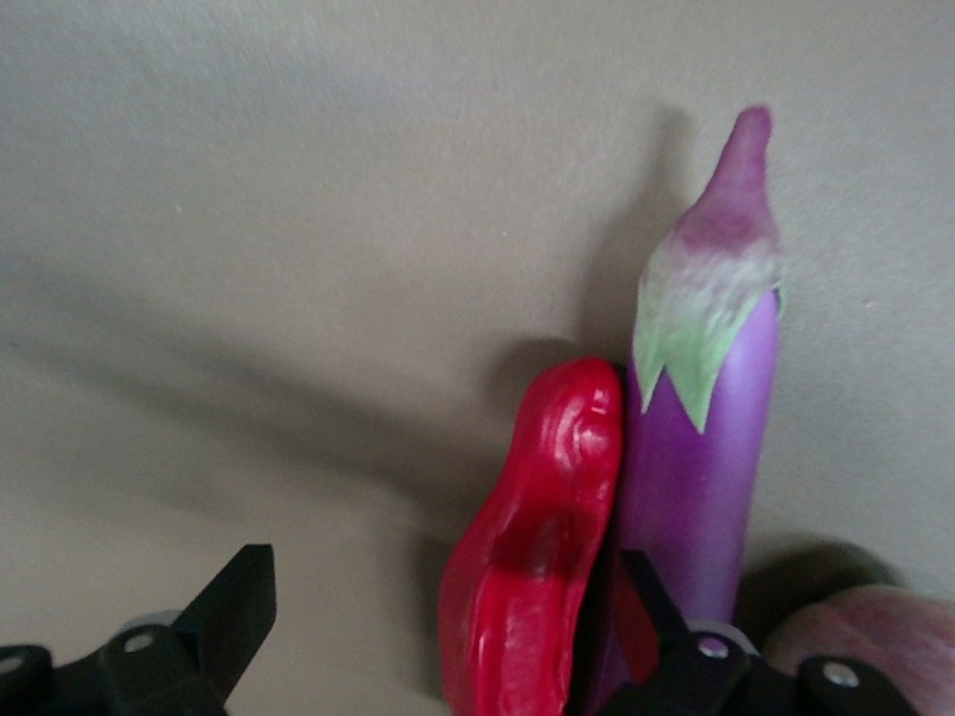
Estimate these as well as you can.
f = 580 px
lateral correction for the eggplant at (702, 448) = Right: 6.1 centimetres
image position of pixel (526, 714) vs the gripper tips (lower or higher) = Lower
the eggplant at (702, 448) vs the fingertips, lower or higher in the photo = Higher
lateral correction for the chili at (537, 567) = Right: 2.5 centimetres
